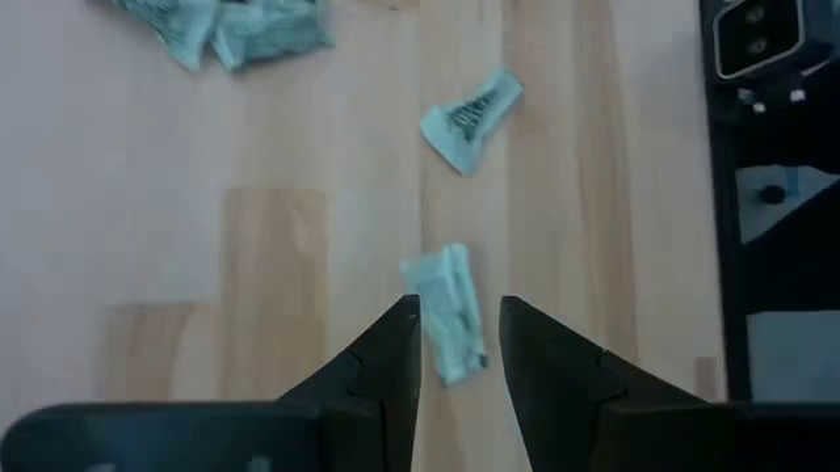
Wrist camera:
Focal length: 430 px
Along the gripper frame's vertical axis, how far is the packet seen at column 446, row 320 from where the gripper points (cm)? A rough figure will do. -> 5 centimeters down.
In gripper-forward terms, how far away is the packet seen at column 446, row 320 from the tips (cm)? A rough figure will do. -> 8 centimeters.
